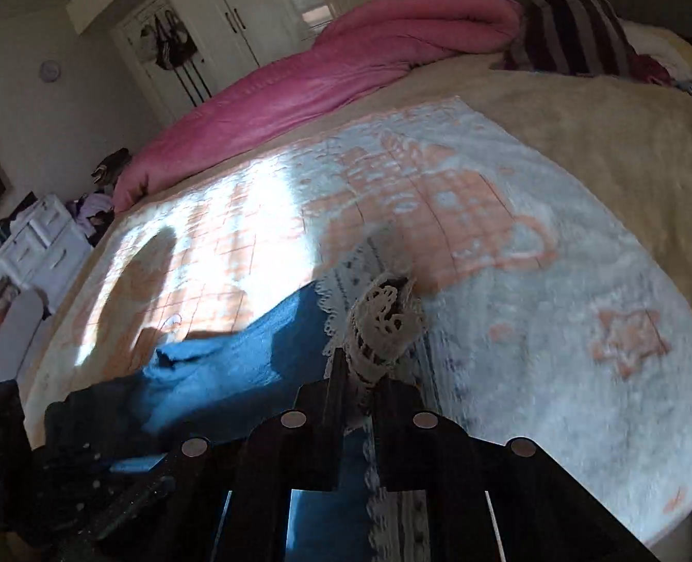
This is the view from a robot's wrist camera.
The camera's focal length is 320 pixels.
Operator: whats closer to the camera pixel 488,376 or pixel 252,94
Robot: pixel 488,376
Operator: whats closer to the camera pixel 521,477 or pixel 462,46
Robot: pixel 521,477
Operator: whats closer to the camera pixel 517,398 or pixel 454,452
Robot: pixel 454,452
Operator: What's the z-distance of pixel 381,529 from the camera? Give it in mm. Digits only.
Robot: 135
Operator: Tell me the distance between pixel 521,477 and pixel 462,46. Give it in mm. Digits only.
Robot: 1192
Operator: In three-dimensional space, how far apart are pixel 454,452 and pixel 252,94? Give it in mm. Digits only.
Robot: 965
